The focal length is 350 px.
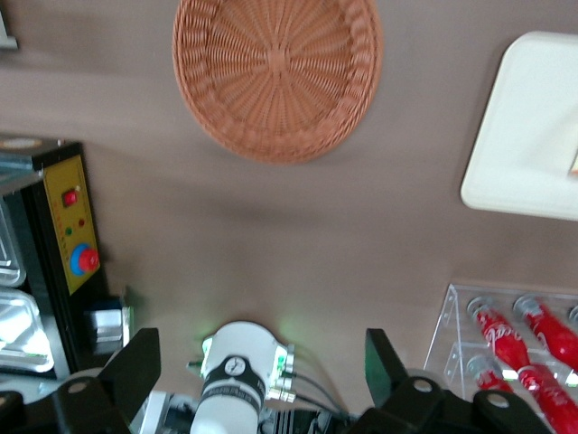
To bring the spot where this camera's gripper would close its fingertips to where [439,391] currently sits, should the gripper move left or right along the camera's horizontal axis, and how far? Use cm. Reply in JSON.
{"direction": "right", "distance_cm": 5.6}

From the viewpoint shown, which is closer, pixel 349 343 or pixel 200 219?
pixel 200 219

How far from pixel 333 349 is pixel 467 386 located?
28.7 cm

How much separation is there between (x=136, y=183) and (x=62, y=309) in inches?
10.14

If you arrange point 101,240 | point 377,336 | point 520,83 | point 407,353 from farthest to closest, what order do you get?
1. point 407,353
2. point 101,240
3. point 520,83
4. point 377,336

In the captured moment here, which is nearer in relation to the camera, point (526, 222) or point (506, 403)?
point (506, 403)

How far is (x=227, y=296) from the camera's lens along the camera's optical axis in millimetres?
731

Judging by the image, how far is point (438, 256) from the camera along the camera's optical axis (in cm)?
65.4

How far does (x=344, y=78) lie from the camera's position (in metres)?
0.530

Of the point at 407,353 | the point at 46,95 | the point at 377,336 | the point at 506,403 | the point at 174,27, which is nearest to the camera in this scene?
the point at 506,403

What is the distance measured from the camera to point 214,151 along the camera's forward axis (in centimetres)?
60.4

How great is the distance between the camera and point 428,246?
64.7 centimetres

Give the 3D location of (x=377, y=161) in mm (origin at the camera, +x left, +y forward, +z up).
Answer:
(-145, 589, 101)

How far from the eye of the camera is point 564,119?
53.9 cm

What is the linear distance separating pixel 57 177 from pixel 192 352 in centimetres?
47.1

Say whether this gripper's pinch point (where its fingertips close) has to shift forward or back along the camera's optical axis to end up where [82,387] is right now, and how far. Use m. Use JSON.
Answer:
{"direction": "back", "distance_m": 0.059}

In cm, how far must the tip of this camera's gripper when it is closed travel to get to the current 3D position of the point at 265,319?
60.8

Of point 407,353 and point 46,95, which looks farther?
point 407,353

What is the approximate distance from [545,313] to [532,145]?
303 mm

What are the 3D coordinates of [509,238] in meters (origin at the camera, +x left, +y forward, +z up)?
(-0.394, 0.628, -0.030)

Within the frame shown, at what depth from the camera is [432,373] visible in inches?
29.35

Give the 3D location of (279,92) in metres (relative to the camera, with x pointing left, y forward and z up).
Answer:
(0.019, 0.548, 0.202)

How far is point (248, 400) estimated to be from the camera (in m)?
0.605

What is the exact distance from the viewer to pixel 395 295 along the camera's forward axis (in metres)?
0.697

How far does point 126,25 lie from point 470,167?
59.1cm

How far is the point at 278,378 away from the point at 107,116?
2.094 ft

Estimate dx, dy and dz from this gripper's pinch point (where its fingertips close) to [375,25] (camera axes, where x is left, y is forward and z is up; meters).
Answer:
(-0.123, 0.296, 0.310)
